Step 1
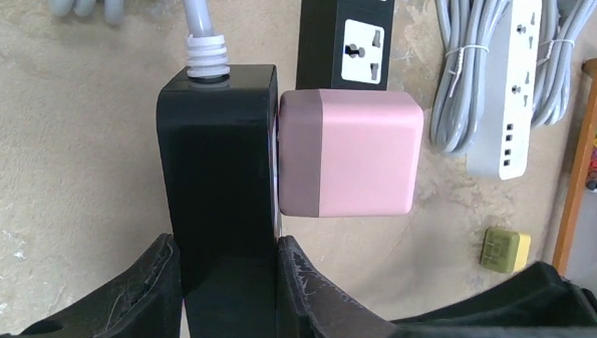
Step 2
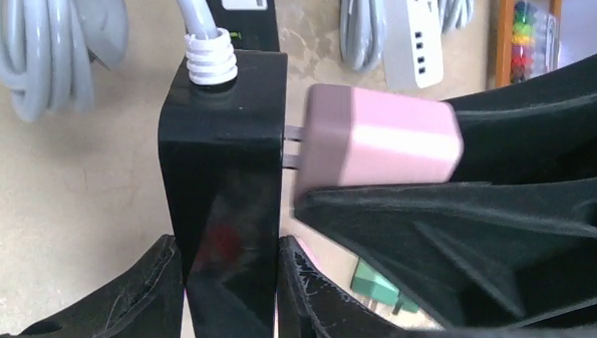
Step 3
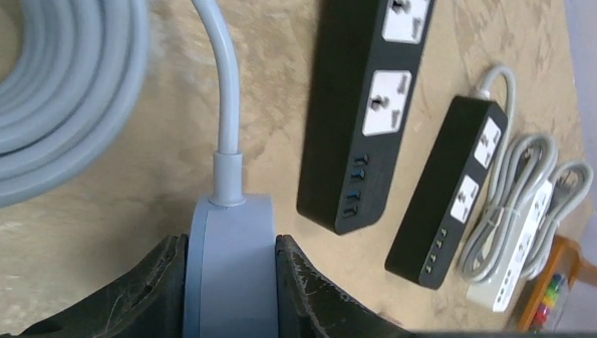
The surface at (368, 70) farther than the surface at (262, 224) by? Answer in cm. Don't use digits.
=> eight centimetres
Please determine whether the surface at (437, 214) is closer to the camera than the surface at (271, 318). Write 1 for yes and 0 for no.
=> 0
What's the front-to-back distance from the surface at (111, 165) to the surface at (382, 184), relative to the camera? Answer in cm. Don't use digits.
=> nine centimetres
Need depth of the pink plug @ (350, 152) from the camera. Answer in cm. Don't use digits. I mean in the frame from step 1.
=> fourteen centimetres
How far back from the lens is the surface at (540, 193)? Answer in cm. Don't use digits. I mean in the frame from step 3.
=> fifty centimetres
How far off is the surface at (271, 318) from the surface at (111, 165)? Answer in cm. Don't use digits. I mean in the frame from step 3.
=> ten centimetres
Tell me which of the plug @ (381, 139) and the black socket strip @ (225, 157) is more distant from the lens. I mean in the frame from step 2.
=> the plug
